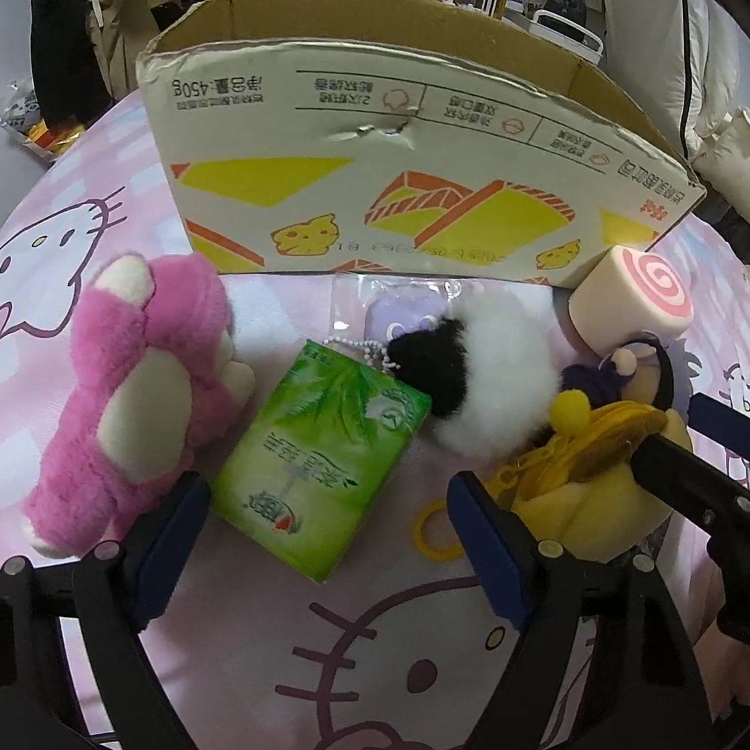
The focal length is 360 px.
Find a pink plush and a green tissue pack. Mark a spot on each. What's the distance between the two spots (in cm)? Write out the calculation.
Pink plush: pixel (160, 387), depth ≈ 10.5 cm
Green tissue pack: pixel (299, 482), depth ≈ 11.3 cm
Difference in the image plane ≈ 5.4 cm
Depth difference = 11.3 − 10.5 = 0.8 cm
Distance = √(difference in the image plane² + depth difference²) = √(5.4² + 0.8²) = 5.5 cm
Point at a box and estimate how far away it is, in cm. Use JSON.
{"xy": [322, 135], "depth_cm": 9.1}
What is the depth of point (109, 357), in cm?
9.4
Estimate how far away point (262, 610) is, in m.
0.116
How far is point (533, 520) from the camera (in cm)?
10.0
